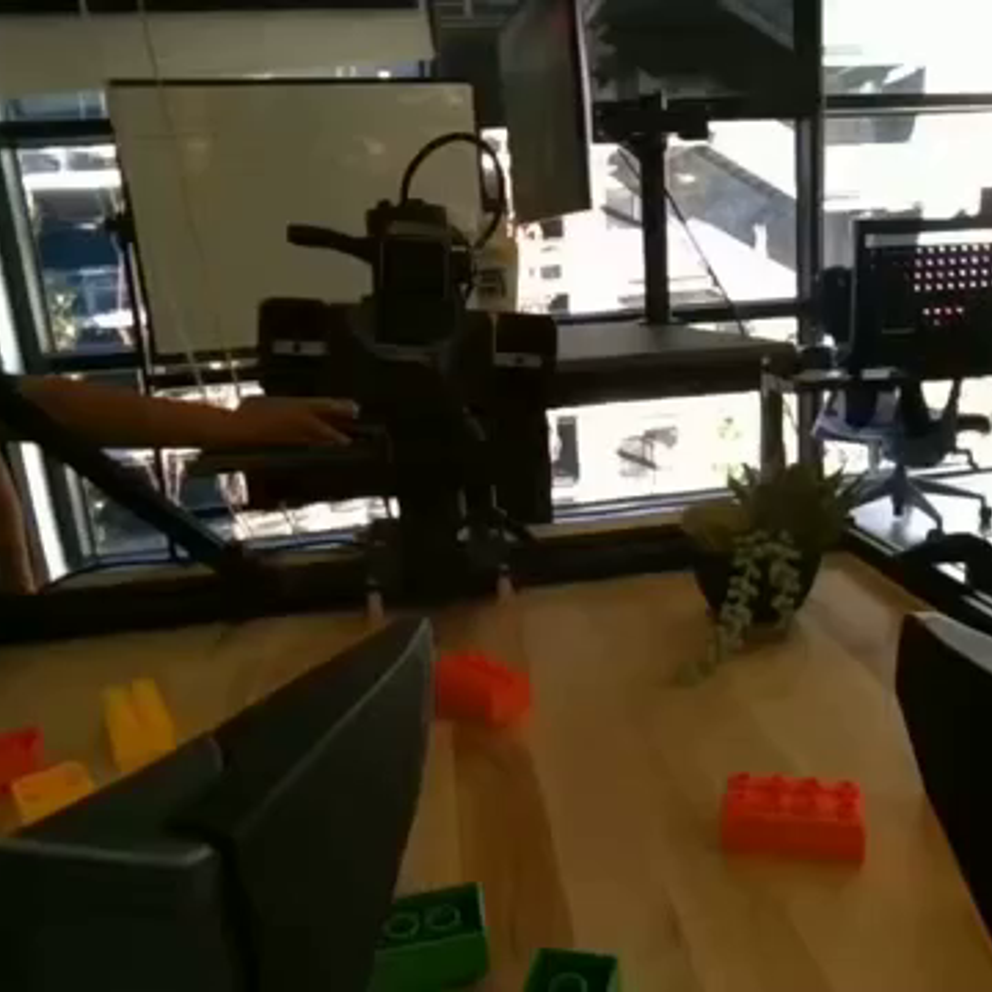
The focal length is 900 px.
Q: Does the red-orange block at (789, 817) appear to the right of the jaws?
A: yes
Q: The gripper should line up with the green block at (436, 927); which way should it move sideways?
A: left
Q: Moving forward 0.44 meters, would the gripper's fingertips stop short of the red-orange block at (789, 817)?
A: no
